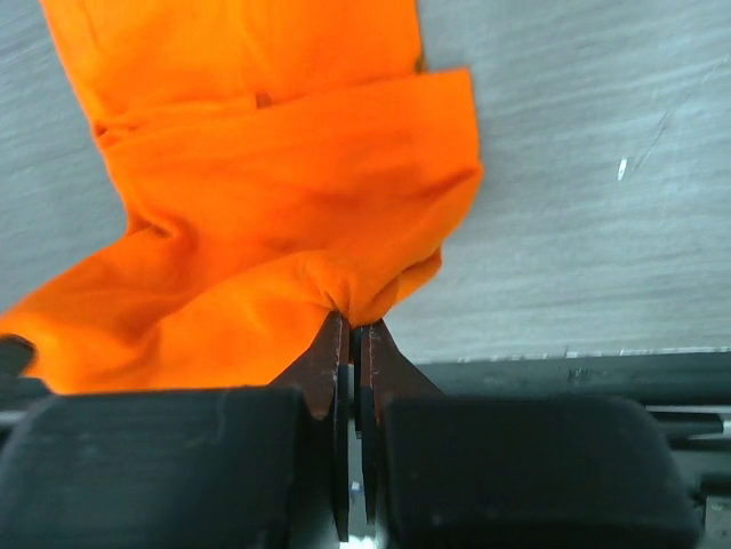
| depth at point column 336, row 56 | 209 mm. |
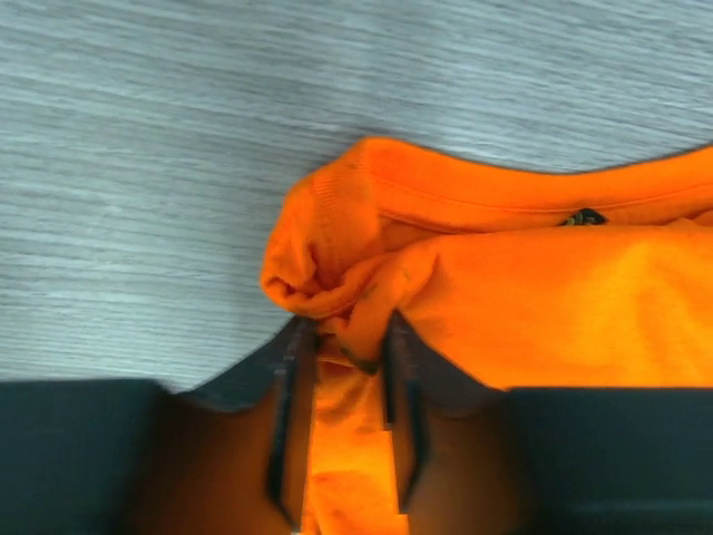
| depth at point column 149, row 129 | 123 mm. |
